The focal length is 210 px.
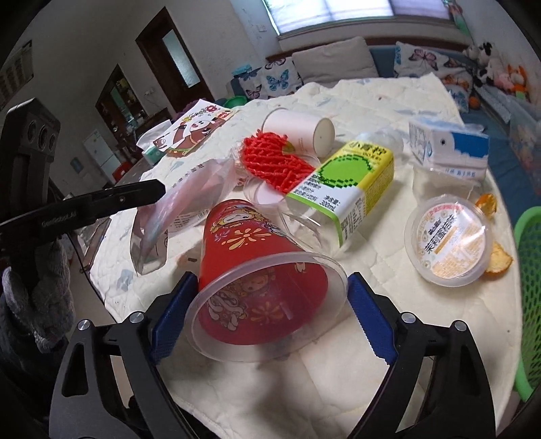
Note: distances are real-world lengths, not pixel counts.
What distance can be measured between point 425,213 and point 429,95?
374 mm

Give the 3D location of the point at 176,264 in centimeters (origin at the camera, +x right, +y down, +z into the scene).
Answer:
(-11.4, 5.6, 22.6)

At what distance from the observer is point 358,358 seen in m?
0.103

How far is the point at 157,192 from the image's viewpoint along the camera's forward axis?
0.487 ft

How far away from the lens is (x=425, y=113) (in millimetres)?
257

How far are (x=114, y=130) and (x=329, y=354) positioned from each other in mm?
5011

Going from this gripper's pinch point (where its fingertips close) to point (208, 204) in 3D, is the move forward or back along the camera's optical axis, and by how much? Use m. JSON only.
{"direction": "forward", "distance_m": 0.031}

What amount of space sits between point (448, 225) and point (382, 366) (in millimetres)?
106

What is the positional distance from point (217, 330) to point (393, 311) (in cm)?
9.5

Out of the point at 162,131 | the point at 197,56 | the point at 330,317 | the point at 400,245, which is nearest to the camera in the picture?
the point at 330,317

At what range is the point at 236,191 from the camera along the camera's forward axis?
281mm

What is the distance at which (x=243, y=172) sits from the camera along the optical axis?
0.849ft

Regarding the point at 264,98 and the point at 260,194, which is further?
the point at 264,98

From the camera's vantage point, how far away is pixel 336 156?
0.182 m

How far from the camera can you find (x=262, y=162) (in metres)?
0.221

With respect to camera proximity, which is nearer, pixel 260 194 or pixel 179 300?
pixel 179 300

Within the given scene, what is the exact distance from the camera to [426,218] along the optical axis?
0.387ft

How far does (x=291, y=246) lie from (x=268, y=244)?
11 millimetres

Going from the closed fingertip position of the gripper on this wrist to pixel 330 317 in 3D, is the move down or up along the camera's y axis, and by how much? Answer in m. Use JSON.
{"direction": "down", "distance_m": 0.027}

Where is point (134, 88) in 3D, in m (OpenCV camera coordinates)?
(-2.305, -2.144, 2.396)

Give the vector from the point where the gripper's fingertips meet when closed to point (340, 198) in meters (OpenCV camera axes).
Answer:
(0.048, -0.050, 0.014)

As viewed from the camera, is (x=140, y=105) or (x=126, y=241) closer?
(x=126, y=241)

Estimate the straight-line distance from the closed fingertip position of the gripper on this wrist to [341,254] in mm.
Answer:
64

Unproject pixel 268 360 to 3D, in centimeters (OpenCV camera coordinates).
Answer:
(-0.3, 9.9, 12.0)

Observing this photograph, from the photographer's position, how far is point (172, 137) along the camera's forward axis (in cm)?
56.4

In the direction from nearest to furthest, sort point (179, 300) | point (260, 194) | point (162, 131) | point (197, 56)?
point (179, 300), point (260, 194), point (162, 131), point (197, 56)
